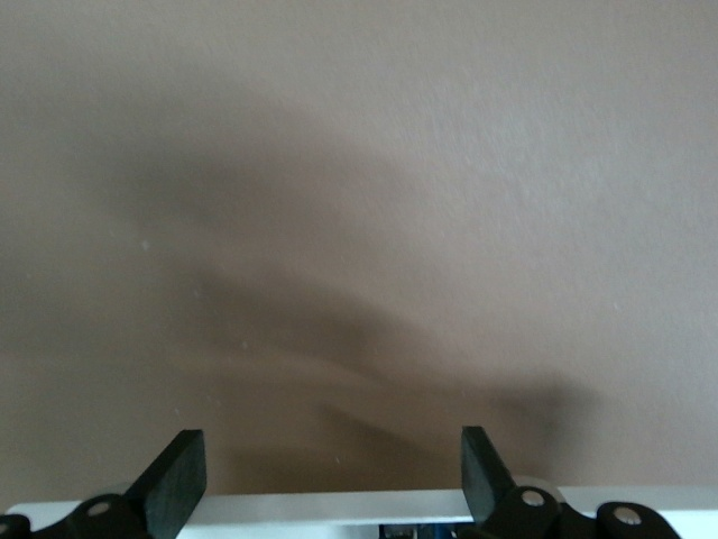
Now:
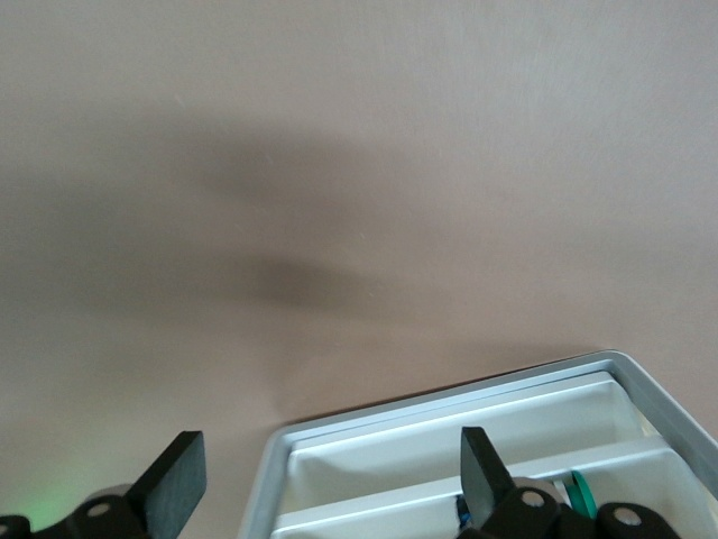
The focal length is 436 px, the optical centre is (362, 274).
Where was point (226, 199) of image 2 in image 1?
[169, 377]
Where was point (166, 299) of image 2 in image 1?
[43, 474]
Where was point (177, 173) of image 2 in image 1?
[112, 330]
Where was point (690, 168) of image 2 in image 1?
out of view
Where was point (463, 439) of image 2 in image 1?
on the gripper
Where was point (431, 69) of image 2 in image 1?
[481, 303]
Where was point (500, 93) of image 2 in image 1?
[554, 352]
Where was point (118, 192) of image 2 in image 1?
[18, 330]
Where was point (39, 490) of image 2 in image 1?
out of view
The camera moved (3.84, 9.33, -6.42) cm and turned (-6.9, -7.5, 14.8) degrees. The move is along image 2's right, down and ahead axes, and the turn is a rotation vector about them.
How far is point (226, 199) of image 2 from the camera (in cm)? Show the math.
Match in image 1: (169, 377)
Lens distortion: small
Corrected for the turn = (169, 377) rotated by (6.9, 7.5, -14.8) degrees = (261, 356)
Shift in y = 356 - 199 = 157 px
Pixels from centre = 356 - 274 = 82 px
Depth = (focal length * move down - pixels from centre * move ahead) / shift = (436 * 9.33 - 82 * (-6.42)) / 157 = (4067.88 - (-526.44)) / 157 = 4594.32 / 157 = 29.3 cm
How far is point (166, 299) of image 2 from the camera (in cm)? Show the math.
Match in image 1: (43, 474)
Lens distortion: small
Corrected for the turn = (43, 474) rotated by (6.9, 7.5, -14.8) degrees = (183, 460)
Shift in y = 460 - 299 = 161 px
Pixels from centre = 460 - 274 = 186 px
Depth = (focal length * move down - pixels from centre * move ahead) / shift = (436 * 9.33 - 186 * (-6.42)) / 161 = (4067.88 - (-1194.12)) / 161 = 5262 / 161 = 32.7 cm
